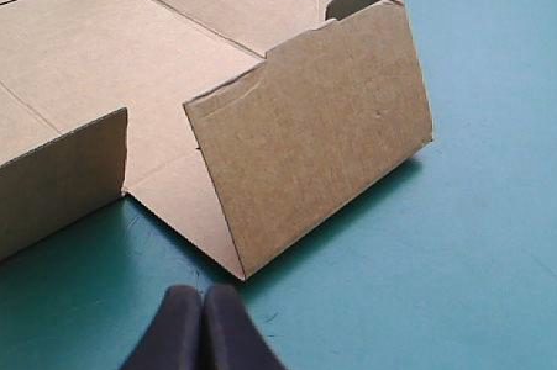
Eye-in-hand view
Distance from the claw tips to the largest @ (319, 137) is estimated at 232 mm.
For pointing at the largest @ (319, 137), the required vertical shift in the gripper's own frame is down.
